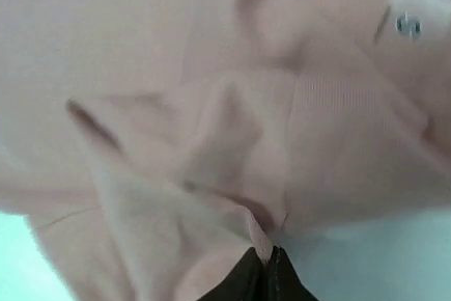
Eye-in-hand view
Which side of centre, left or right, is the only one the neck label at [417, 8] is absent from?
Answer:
Left
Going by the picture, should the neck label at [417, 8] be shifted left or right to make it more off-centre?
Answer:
Right
